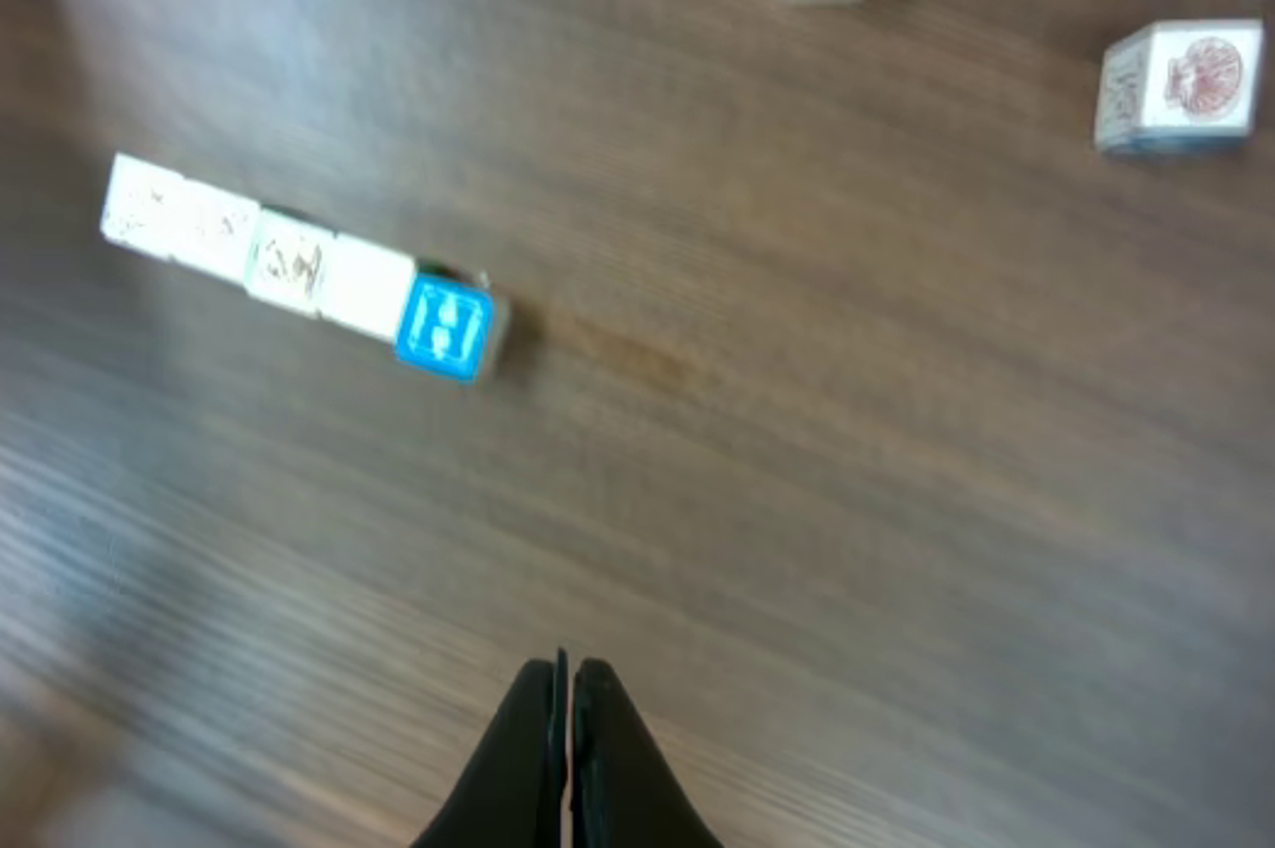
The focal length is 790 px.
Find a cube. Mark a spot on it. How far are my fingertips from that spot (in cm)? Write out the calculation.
Where the fingertips would meet: at (566, 696), depth: about 9.5 cm
Cube: at (1178, 79), depth: about 23.4 cm
Forward = object depth - fingertip depth = 23.4 - 9.5 = 13.9 cm
Right of the fingertips: about 18.3 cm
Down from the fingertips: about -13.3 cm
Total distance = sqrt(forward^2 + right^2 + down^2) = sqrt(13.9^2 + 18.3^2 + (-13.3)^2) = 26.6 cm
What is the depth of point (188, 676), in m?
0.342
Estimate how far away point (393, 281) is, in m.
0.274
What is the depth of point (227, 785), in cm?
34.7
